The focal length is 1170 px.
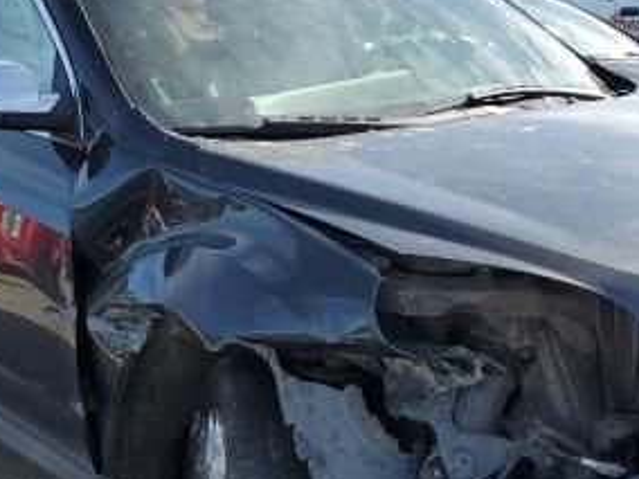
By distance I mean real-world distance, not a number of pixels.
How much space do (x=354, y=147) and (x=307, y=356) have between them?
0.63m

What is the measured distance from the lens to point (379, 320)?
7.00 feet

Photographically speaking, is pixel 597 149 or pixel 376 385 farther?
pixel 597 149

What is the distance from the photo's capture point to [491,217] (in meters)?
2.25

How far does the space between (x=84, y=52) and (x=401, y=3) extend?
1074mm

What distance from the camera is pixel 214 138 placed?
2769 mm

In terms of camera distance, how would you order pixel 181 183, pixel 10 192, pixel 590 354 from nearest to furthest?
pixel 590 354 → pixel 181 183 → pixel 10 192

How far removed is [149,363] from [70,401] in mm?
476

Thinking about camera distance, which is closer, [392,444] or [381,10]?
[392,444]

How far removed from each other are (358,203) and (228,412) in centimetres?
53

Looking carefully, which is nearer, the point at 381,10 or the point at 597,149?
the point at 597,149

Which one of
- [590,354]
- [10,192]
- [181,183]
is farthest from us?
[10,192]

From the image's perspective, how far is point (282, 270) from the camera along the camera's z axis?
89.1 inches

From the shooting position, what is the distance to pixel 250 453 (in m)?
2.36

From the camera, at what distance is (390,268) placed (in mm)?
2167

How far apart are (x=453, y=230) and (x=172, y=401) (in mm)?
886

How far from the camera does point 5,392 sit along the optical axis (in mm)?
3429

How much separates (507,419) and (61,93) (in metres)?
1.51

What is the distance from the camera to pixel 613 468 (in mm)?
1999

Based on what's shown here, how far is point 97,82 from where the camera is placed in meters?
2.96

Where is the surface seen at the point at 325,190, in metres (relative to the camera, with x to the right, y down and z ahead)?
(0.01, -0.10, 2.39)

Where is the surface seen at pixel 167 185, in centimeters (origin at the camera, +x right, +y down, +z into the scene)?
(-34, -12, 266)

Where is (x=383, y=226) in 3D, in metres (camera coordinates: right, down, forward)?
(0.12, -0.02, 2.25)
